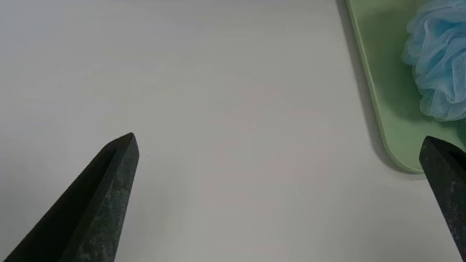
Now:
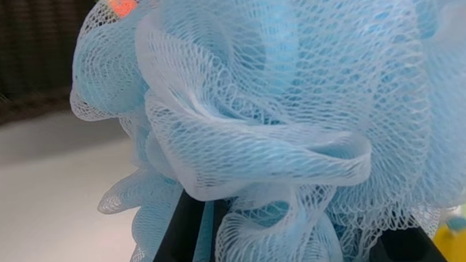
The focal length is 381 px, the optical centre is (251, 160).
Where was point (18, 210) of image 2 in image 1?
[179, 31]
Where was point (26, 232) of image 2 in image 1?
[184, 49]
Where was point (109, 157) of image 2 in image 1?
[261, 1]
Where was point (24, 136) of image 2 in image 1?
out of view
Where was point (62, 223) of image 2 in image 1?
[217, 45]
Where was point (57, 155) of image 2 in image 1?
out of view
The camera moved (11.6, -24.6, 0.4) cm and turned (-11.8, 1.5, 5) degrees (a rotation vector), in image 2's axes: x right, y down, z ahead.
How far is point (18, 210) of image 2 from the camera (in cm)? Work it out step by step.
Same point in image 1: (179, 31)
Lens distortion: small
With the camera's turn undone = (179, 31) rotated by (11.8, -1.5, -5) degrees = (145, -57)
Shift in y = -57 - 210 = -267 px
Pixels from centre = -57 - 160 = -217 px
Depth = (focal length * move down - pixels from centre * move ahead) / shift = (381 * (-24.6) - (-217) * 0.4) / (-267) = (-9372.6 - (-86.8)) / (-267) = -9285.8 / (-267) = 34.8 cm
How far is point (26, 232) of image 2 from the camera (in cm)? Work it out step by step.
Same point in image 1: (184, 49)
Lens distortion: small
With the camera's turn undone = (184, 49) rotated by (11.8, -1.5, -5) degrees = (153, -36)
Shift in y = -36 - 232 = -268 px
Pixels from centre = -36 - 160 = -196 px
Depth = (focal length * move down - pixels from centre * move ahead) / shift = (381 * (-24.6) - (-196) * 0.4) / (-268) = (-9372.6 - (-78.4)) / (-268) = -9294.2 / (-268) = 34.7 cm
